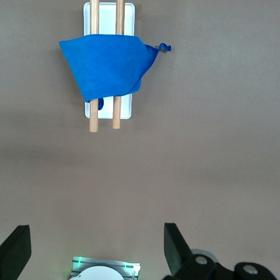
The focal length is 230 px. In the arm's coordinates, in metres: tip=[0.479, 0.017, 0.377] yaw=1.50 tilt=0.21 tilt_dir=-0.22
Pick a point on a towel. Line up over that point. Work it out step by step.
Towel: at (107, 64)
Spot straight below the gripper: (113, 121)
Error right in the picture ≈ -0.004 m
Error up in the picture ≈ 0.124 m
Picture right, in the arm's axes = (cos(yaw), sin(yaw)) = (cos(1.50), sin(1.50)) = (0.071, 0.997)
Picture up, in the arm's axes = (-sin(yaw), cos(yaw)) = (-0.997, 0.071)
Move = error right × picture right + error up × picture up = -0.004 × (0.071, 0.997) + 0.124 × (-0.997, 0.071) = (-0.124, 0.005) m
New position = tip + move = (0.479, 0.017) + (-0.124, 0.005) = (0.355, 0.022) m
Length of the move = √((-0.124)² + 0.005²) = 0.124 m
Lined up before moving (within 0.02 m)? 0.124 ≥ 0.02, so no
